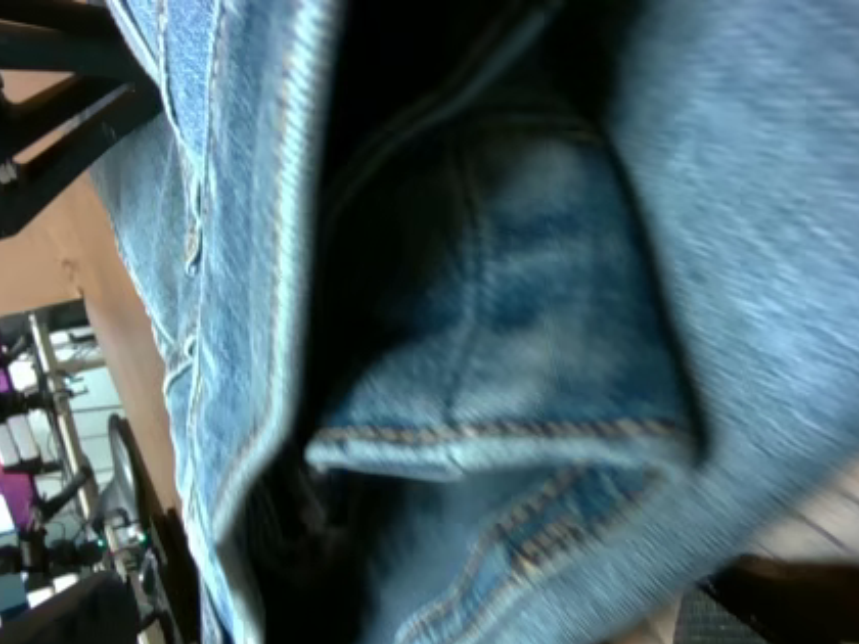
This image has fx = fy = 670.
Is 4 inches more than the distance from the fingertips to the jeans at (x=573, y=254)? yes
